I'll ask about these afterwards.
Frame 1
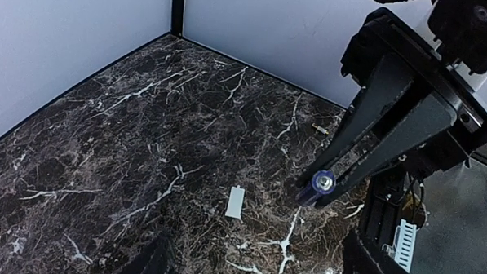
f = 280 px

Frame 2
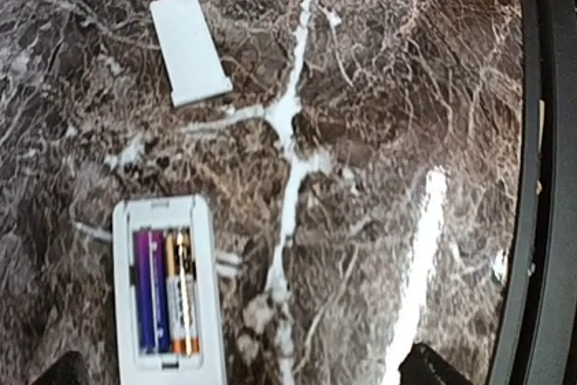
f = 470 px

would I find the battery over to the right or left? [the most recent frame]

left

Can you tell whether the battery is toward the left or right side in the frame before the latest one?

right

